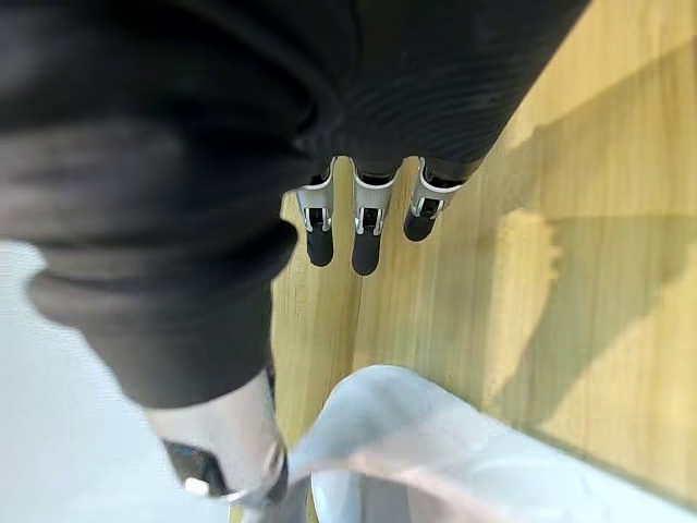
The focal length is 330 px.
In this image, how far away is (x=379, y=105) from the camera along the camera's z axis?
0.059m

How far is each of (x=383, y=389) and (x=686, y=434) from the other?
0.122 metres

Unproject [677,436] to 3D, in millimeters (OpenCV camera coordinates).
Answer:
(75, 36, 72)

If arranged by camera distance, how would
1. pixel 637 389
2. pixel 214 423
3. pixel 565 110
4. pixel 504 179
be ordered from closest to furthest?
pixel 214 423
pixel 637 389
pixel 565 110
pixel 504 179

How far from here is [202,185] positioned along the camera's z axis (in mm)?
43

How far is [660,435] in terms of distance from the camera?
75 mm

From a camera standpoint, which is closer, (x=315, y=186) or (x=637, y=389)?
(x=637, y=389)

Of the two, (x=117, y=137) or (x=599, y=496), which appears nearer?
(x=117, y=137)

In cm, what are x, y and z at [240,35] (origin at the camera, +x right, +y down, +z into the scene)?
(-1.2, -2.8, 3.8)

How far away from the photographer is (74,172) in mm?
39

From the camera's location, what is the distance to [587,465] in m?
0.093

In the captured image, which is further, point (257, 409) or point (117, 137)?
point (257, 409)

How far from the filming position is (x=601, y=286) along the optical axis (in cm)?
9.0

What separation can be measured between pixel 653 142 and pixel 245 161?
97mm

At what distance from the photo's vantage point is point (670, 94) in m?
0.075

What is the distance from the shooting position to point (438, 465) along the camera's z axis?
139 millimetres

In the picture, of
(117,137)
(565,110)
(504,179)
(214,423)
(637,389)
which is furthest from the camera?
(504,179)

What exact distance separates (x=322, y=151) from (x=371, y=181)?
5.6 cm

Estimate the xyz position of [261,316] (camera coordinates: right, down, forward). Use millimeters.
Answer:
(-14, 8, 61)

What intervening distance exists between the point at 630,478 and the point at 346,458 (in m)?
0.093

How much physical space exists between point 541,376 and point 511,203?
6.1 centimetres

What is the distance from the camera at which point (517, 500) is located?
0.112 metres
